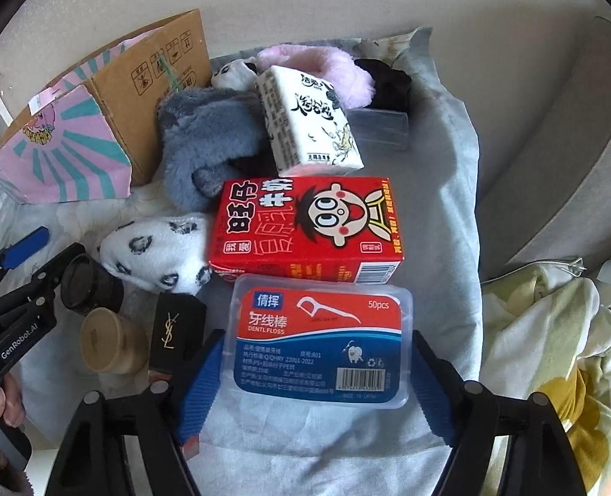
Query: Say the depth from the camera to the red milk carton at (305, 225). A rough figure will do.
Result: 5 inches
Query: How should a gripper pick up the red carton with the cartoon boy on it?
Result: Grip it gently by its opposite sides so the carton doesn't get crushed.
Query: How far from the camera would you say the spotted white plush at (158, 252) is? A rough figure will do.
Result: 5 inches
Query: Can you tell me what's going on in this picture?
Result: A black gripper with blue pads is positioned around a clear plastic box of dental floss picks, with a red carton, soft fluffy items, cosmetics and a cardboard box spread on a pale cloth.
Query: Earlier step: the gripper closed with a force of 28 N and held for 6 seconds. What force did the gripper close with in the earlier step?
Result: The gripper closed with a force of 28 N.
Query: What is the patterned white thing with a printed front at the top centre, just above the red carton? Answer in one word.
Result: Packet
